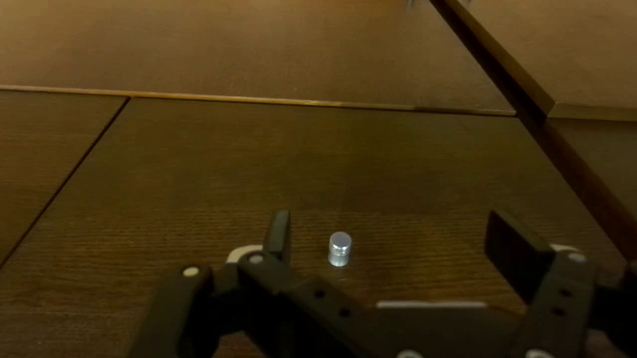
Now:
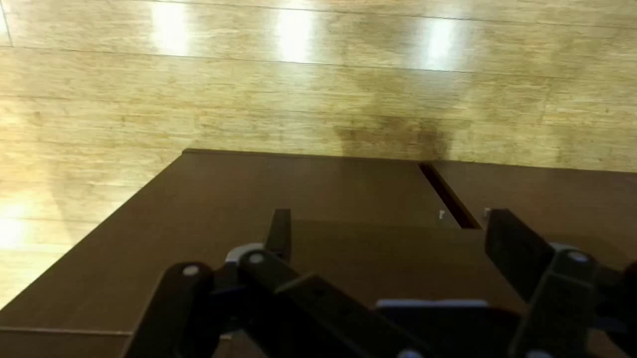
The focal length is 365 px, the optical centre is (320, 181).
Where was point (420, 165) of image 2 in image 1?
out of view
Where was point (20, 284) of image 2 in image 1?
out of view
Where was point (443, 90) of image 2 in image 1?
out of view
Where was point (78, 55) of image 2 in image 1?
out of view
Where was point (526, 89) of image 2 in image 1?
out of view
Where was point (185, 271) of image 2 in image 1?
on the gripper
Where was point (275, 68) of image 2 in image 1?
out of view
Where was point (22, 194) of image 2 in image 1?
out of view
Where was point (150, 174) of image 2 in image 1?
out of view
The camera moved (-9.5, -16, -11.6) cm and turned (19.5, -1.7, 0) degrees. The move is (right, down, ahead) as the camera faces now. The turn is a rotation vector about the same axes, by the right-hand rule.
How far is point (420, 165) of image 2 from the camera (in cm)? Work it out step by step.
Same point in image 1: out of view, so can't triangulate
Estimated depth ≈ 110.9 cm
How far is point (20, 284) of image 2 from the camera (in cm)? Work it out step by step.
Same point in image 1: out of view, so can't triangulate
Estimated depth ≈ 133.2 cm
